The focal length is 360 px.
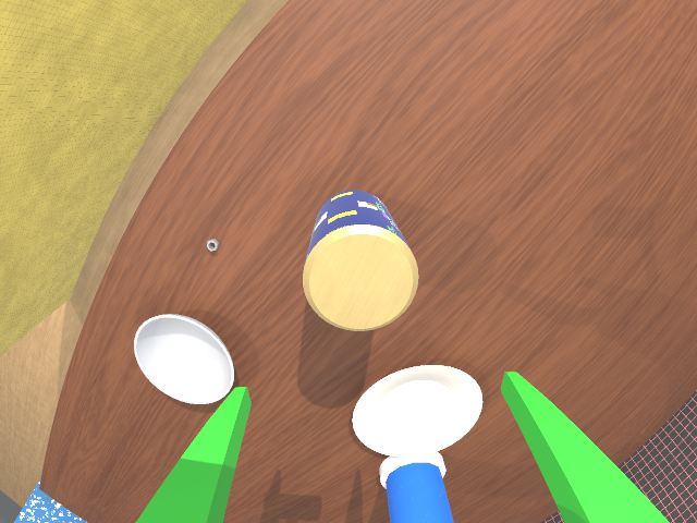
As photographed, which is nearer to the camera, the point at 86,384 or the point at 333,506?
the point at 86,384

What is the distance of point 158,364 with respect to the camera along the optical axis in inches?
13.74

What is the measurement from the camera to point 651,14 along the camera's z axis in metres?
0.226

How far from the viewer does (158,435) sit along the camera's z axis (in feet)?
1.340

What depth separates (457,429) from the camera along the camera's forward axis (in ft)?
1.268

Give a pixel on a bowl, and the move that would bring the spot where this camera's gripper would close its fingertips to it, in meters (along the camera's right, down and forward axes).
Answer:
(184,359), offset (-0.191, 0.064, 0.243)

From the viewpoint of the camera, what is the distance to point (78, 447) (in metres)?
0.433

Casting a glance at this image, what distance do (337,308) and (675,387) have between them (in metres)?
0.668

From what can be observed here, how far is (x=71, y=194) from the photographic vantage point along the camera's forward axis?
68.8 centimetres

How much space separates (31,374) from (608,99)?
7.220ft

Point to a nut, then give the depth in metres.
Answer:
(210, 247), 0.311 metres

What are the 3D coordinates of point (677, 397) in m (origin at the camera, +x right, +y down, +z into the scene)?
(0.624, 0.257, 0.435)

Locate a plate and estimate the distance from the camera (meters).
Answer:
(417, 411), 0.387 meters

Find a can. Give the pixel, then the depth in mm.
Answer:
(358, 264), 193 mm

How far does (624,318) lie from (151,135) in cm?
115.7

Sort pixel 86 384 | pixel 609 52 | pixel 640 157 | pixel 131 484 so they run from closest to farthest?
pixel 609 52, pixel 640 157, pixel 86 384, pixel 131 484

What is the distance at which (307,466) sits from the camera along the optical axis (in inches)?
16.81

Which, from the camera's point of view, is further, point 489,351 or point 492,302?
point 489,351

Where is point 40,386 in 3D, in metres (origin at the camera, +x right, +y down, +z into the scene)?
(-1.546, 0.626, 1.244)

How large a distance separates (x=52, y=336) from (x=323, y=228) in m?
1.588

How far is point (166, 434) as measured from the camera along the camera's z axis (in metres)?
0.407
